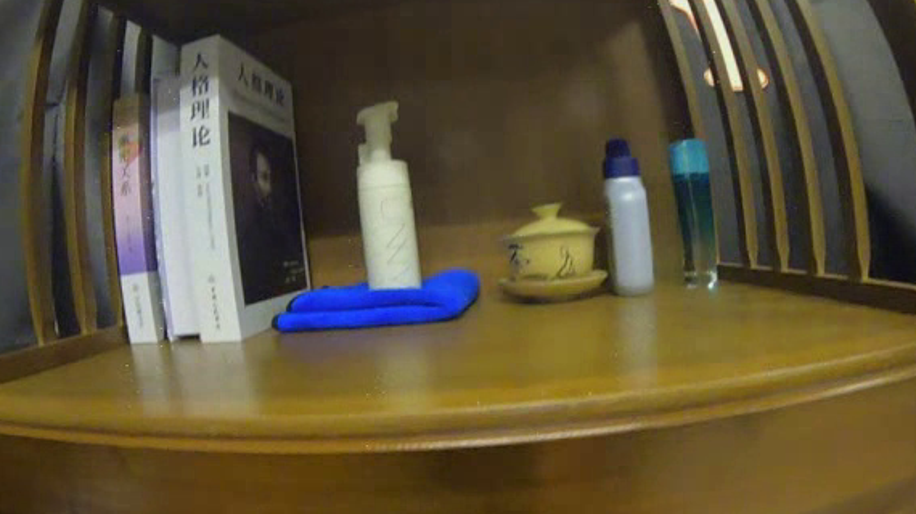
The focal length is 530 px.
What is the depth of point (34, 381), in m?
0.257
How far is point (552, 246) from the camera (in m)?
0.372
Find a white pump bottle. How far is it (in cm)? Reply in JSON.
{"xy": [386, 203], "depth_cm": 39.9}
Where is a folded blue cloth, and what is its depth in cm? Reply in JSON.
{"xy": [380, 302], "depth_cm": 35.9}
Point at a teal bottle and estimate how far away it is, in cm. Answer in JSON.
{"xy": [693, 211], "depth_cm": 38.6}
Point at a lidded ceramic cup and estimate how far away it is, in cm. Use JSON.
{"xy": [553, 254], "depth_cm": 37.3}
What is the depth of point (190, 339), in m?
0.379
